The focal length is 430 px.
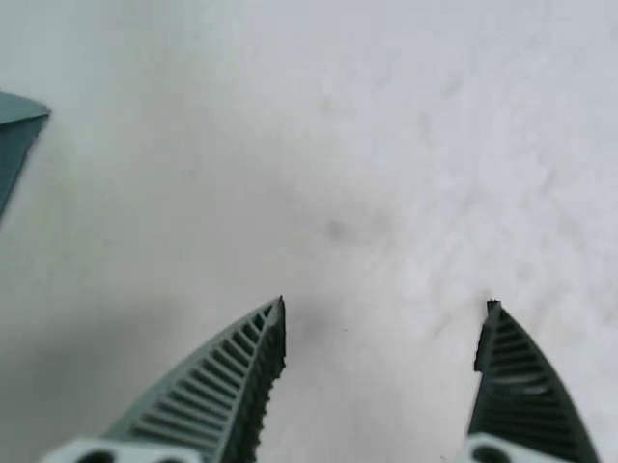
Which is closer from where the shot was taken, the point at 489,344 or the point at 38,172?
the point at 489,344

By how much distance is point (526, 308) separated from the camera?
15.9 centimetres

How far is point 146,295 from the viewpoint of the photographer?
155 millimetres

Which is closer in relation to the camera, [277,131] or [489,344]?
[489,344]

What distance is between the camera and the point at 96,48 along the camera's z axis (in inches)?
6.58

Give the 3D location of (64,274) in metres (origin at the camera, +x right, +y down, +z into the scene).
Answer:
(-0.087, 0.016, 0.155)

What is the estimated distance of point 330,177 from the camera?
6.40 inches

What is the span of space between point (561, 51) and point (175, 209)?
0.530ft

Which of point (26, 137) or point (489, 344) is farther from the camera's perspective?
point (26, 137)

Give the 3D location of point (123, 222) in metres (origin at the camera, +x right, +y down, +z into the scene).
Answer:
(-0.067, -0.003, 0.158)

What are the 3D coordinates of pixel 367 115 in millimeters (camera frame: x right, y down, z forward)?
(22, -44, 166)

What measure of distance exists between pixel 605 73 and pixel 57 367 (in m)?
0.232

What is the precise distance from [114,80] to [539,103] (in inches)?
6.40

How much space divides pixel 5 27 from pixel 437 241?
185mm

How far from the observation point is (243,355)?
101 mm

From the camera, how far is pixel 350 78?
0.168m

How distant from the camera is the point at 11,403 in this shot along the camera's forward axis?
0.149 metres

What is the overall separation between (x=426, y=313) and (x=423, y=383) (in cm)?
2.4

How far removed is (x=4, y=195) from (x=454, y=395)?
17.4 centimetres

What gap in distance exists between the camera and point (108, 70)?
16.6 centimetres

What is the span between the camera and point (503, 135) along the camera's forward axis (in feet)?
0.547
